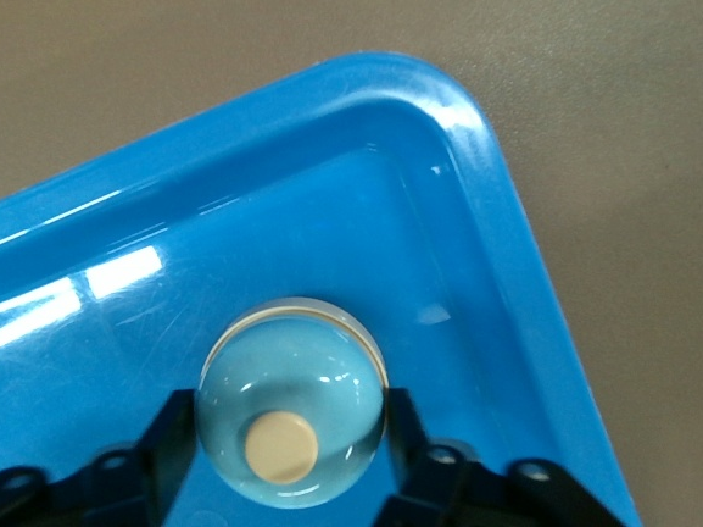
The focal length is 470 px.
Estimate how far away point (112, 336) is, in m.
0.171
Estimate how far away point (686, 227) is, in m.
0.163
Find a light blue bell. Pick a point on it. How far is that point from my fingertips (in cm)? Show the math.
Where the fingertips would meet: at (289, 408), depth ≈ 16.4 cm
Light blue bell: at (294, 393), depth ≈ 13.2 cm
Forward = object depth − fingertip depth = 13.2 − 16.4 = -3.2 cm
Right of the fingertips ≈ 0.3 cm
Down from the fingertips ≈ -1.6 cm
Straight-line distance = √(forward² + right² + down²) = √((-3.2)² + 0.3² + (-1.6)²) = 3.6 cm
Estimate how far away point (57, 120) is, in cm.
16.9
